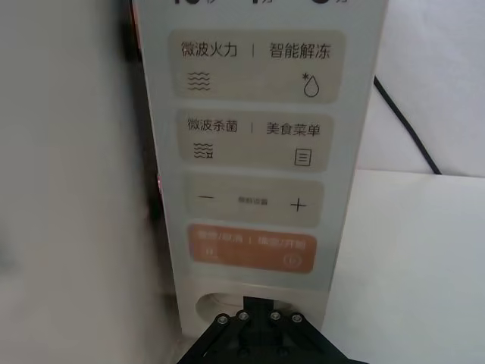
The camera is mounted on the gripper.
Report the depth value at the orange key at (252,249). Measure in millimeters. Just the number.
136

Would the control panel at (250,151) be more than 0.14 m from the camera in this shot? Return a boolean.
False

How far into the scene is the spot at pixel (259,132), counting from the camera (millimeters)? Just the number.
109

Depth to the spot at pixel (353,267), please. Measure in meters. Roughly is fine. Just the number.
0.25

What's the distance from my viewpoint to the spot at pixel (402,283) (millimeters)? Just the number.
231

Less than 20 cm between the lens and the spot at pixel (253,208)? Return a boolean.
True

